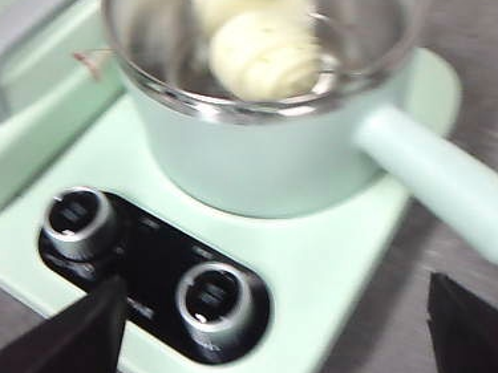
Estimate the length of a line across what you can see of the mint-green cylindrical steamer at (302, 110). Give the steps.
Real span ≈ 13.8 cm
Endpoints: (170, 176), (410, 57)
Apparent span = √((410 − 170)² + (176 − 57)²) = 268 px
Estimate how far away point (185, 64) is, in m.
0.330
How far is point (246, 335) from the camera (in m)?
0.272
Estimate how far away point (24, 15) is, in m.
0.314
